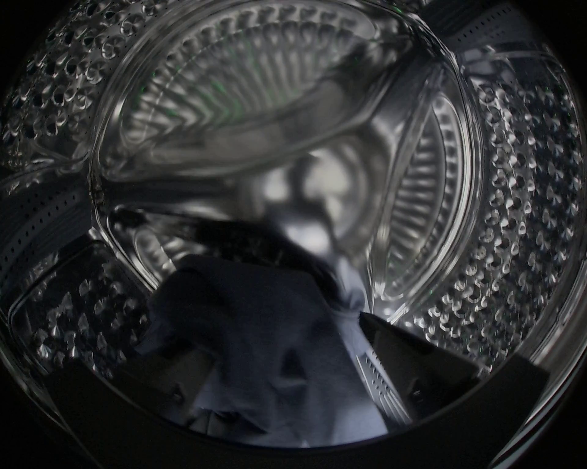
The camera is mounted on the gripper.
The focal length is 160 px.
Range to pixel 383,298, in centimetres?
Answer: ~21.4 cm
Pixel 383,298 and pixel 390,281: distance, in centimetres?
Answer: ~3.4 cm
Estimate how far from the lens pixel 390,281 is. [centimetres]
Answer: ~20.0 cm
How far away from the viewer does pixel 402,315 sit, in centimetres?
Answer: ~21.9 cm
